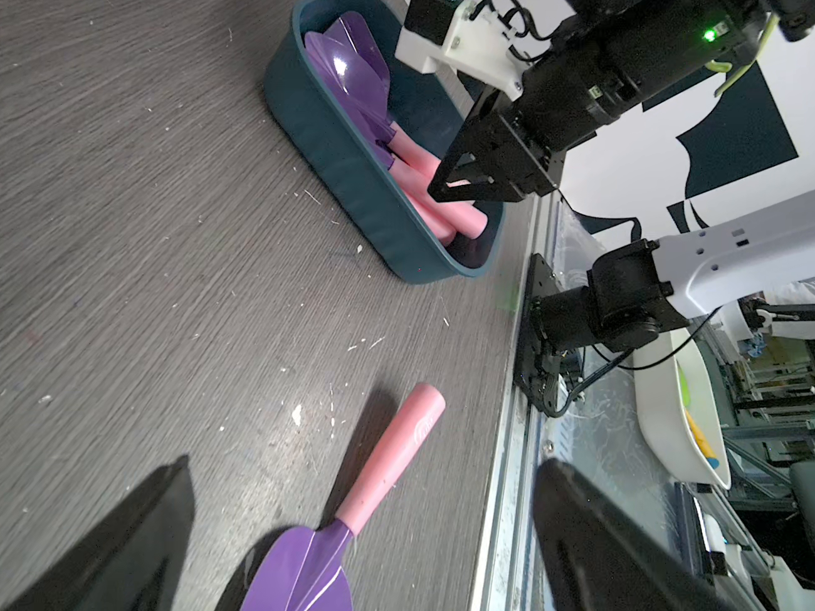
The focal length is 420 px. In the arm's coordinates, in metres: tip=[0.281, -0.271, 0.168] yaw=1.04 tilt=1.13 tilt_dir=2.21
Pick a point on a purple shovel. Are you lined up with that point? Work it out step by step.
Purple shovel: pixel (296, 606)
Spot straight below the gripper: (147, 498)
Error right in the picture ≈ 0.087 m
Error up in the picture ≈ -0.046 m
Picture right, in the arm's axes = (cos(yaw), sin(yaw)) = (cos(1.04), sin(1.04)) = (0.506, 0.862)
Picture up, in the arm's axes = (-sin(yaw), cos(yaw)) = (-0.862, 0.506)
Move = error right × picture right + error up × picture up = 0.087 × (0.506, 0.862) + (-0.046) × (-0.862, 0.506) = (0.084, 0.052) m
Goal = tip + move = (0.281, -0.271) + (0.084, 0.052) = (0.365, -0.219) m
Distance to move = √(0.084² + 0.052²) = 0.099 m
Lined up (within 0.02 m)? 0.099 ≥ 0.02, so no
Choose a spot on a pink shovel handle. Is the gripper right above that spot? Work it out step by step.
Pink shovel handle: pixel (417, 415)
Spot straight below the gripper: (147, 498)
Error right in the picture ≈ 0.156 m
Error up in the picture ≈ 0.048 m
Picture right, in the arm's axes = (cos(yaw), sin(yaw)) = (cos(1.04), sin(1.04)) = (0.506, 0.862)
Picture up, in the arm's axes = (-sin(yaw), cos(yaw)) = (-0.862, 0.506)
Move = error right × picture right + error up × picture up = 0.156 × (0.506, 0.862) + 0.048 × (-0.862, 0.506) = (0.038, 0.159) m
Goal = tip + move = (0.281, -0.271) + (0.038, 0.159) = (0.319, -0.112) m
Distance to move = √(0.038² + 0.159²) = 0.163 m
Lined up (within 0.02 m)? 0.163 ≥ 0.02, so no
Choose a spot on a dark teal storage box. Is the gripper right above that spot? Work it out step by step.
Dark teal storage box: pixel (304, 107)
Spot straight below the gripper: (147, 498)
Error right in the picture ≈ 0.042 m
Error up in the picture ≈ 0.232 m
Picture right, in the arm's axes = (cos(yaw), sin(yaw)) = (cos(1.04), sin(1.04)) = (0.506, 0.862)
Picture up, in the arm's axes = (-sin(yaw), cos(yaw)) = (-0.862, 0.506)
Move = error right × picture right + error up × picture up = 0.042 × (0.506, 0.862) + 0.232 × (-0.862, 0.506) = (-0.179, 0.154) m
Goal = tip + move = (0.281, -0.271) + (-0.179, 0.154) = (0.102, -0.117) m
Distance to move = √((-0.179)² + 0.154²) = 0.236 m
Lined up (within 0.02 m)? 0.236 ≥ 0.02, so no
